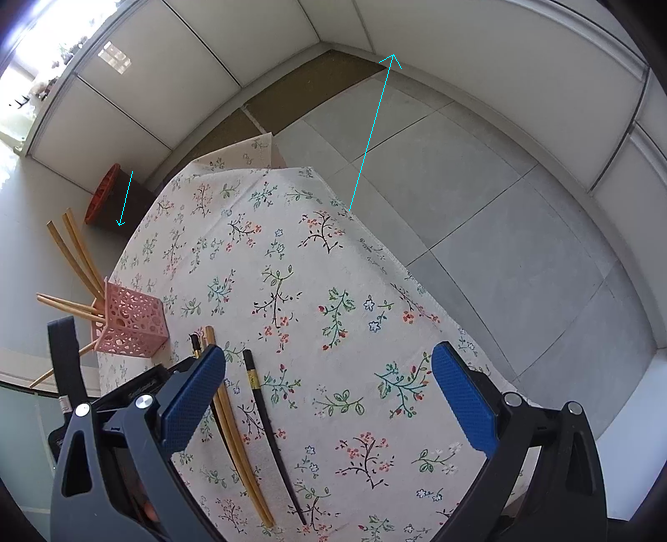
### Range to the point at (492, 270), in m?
0.410

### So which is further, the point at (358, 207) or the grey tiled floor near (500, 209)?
point at (358, 207)

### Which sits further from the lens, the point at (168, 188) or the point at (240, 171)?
point at (168, 188)

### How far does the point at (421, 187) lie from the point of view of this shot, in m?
0.510

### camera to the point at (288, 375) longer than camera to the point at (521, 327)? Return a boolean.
false

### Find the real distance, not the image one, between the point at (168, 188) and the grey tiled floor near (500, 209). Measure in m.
0.648

